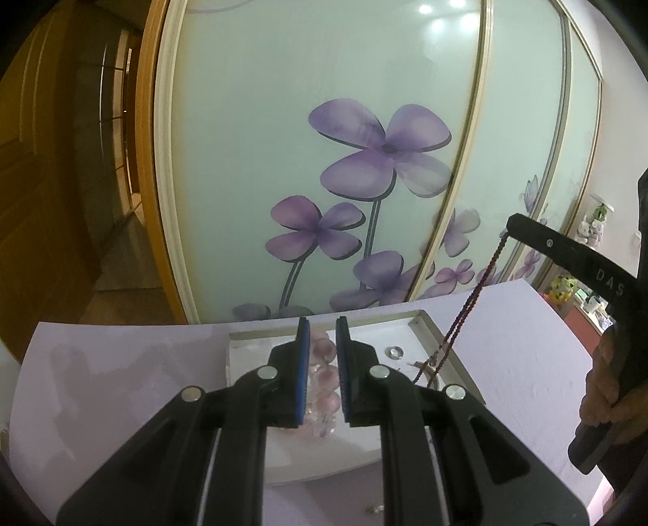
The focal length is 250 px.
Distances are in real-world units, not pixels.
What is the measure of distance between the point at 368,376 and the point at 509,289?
0.635 metres

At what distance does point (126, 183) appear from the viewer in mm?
1860

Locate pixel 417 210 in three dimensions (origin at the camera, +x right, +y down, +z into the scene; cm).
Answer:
(29.3, -16.7, 72.3)

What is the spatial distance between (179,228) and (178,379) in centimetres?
42.1

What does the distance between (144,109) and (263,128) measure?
0.894 feet

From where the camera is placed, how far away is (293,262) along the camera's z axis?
708 mm

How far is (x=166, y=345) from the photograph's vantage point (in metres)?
0.274

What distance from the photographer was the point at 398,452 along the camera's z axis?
4.4 cm

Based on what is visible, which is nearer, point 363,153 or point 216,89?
point 216,89

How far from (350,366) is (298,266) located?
64.6 centimetres

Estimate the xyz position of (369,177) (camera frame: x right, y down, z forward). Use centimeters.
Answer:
(12.0, -22.5, 61.4)

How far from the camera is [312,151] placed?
534mm

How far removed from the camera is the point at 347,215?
667 mm

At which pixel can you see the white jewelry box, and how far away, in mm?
[421,319], 367 mm

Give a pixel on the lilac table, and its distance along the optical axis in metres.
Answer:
(121,364), 0.227 metres

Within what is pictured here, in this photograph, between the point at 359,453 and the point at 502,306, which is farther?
the point at 502,306

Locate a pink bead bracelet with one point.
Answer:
(326, 376)

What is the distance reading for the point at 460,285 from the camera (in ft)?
3.722

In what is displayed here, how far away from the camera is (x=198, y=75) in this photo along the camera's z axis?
351 millimetres
